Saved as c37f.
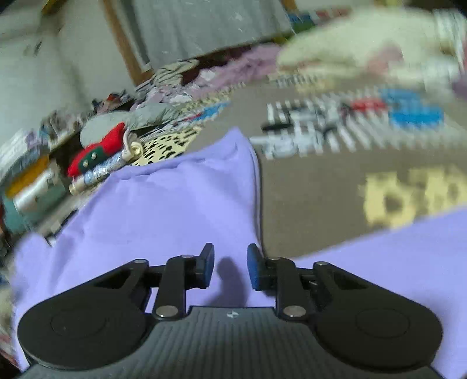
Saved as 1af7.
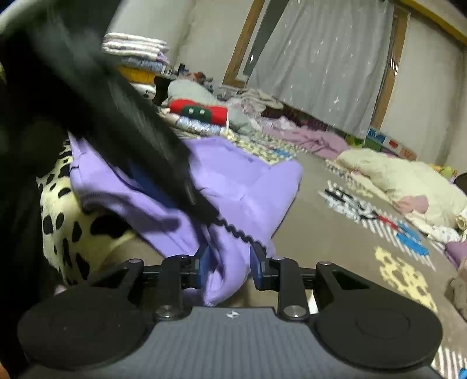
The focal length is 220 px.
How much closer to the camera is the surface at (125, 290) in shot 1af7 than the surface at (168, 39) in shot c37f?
126.2 centimeters

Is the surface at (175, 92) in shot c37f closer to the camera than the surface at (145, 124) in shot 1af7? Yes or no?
no

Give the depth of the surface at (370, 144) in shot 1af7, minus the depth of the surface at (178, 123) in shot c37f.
81.0 centimeters

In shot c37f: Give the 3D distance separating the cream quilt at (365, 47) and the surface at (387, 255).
roughly 72.9 centimeters

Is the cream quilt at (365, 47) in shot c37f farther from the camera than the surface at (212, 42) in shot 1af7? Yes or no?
no

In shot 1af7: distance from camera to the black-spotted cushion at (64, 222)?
roughly 19.2 centimeters

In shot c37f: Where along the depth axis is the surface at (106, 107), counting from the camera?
roughly 159.0 centimeters

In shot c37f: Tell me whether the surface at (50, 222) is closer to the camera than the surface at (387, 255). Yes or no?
no

